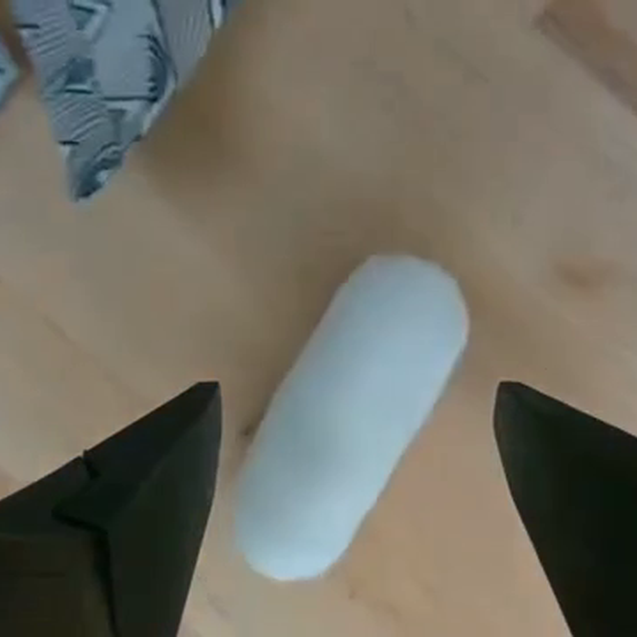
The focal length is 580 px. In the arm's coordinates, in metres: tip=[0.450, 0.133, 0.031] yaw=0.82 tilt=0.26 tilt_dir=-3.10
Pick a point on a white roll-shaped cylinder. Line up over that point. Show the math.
White roll-shaped cylinder: pixel (345, 416)
Spot straight below the gripper: (382, 385)
Gap right in the image ≈ -0.008 m
Gap up in the image ≈ -0.008 m
Image right, in the arm's axes = (cos(yaw), sin(yaw)) = (cos(0.82), sin(0.82)) = (0.682, 0.731)
Image up, in the arm's axes = (-sin(yaw), cos(yaw)) = (-0.731, 0.682)
Move = gap right * image right + gap up * image up = -0.008 * (0.682, 0.731) + (-0.008) * (-0.731, 0.682) = (0.000, -0.011) m
Target = tip + move = (0.450, 0.133) + (0.000, -0.011) = (0.450, 0.122) m
Length of the move = sqrt(0.000^2 + (-0.011)^2) = 0.011 m
Lined up to begin with (within 0.02 m)? 0.011 < 0.02, so yes
